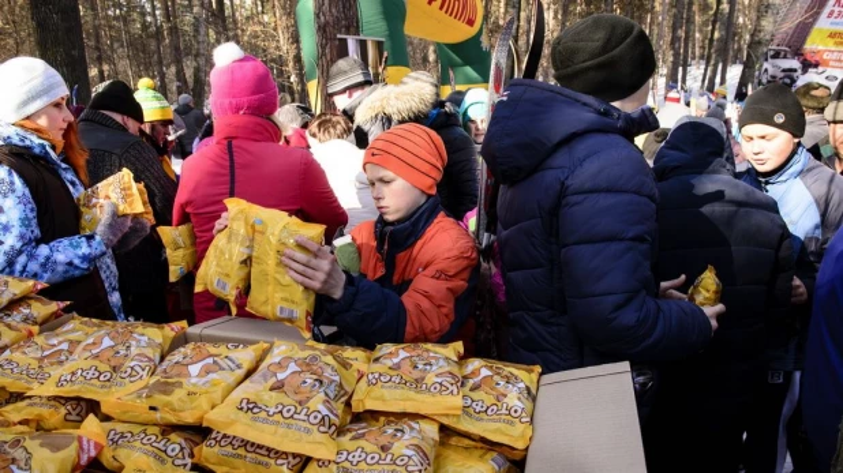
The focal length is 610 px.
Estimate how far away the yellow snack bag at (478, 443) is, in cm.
138.9
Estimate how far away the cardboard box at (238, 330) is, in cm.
178.5
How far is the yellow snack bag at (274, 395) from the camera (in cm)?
131.4
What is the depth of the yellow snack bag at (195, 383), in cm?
140.2
